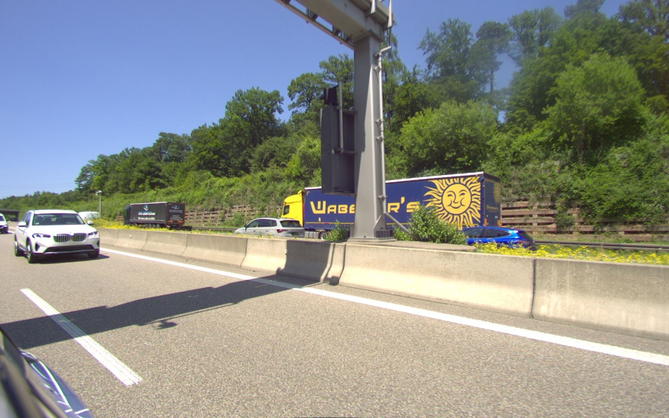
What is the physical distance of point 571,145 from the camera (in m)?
25.2

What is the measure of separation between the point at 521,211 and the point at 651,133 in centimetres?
1167

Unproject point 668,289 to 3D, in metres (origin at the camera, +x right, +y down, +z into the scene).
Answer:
(3.93, 0.93, 4.02)

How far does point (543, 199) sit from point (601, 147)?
4.95 m

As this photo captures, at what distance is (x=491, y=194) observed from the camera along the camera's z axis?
17303 mm

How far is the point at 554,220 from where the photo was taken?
2434 cm

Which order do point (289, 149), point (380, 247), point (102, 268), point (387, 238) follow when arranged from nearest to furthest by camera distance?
point (380, 247) < point (387, 238) < point (102, 268) < point (289, 149)

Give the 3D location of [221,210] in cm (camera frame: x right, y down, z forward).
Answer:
(-1669, 43, 5403)

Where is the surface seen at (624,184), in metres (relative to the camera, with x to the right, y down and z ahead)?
(18.78, -1.48, 22.10)

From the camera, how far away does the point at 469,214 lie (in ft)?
59.0

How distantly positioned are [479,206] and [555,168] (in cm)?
1190

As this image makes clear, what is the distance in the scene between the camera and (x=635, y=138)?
23.2 metres

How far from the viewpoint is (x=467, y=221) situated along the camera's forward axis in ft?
59.2

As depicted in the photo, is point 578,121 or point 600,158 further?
point 578,121

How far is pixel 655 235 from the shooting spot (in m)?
20.8

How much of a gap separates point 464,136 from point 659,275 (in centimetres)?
2782

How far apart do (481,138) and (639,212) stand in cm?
1155

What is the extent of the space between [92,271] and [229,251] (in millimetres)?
3503

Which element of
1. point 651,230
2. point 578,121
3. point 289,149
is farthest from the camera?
point 289,149

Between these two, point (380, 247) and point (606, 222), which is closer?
point (380, 247)

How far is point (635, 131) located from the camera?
76.6ft

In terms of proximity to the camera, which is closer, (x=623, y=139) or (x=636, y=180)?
(x=636, y=180)

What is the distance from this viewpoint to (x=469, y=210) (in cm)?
1799
